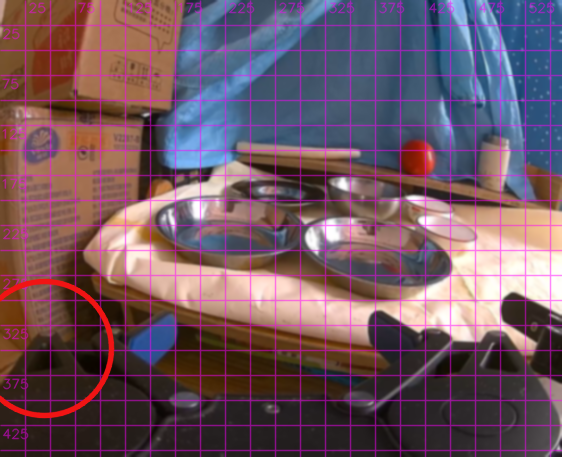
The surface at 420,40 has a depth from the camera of 42 cm.
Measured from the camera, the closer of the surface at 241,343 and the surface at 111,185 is the surface at 241,343.
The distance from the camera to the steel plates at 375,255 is 32 cm.
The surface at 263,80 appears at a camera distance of 51 cm.
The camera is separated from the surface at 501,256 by 35 cm.
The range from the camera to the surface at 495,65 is 41 cm.
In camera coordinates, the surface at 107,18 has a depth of 21 cm.
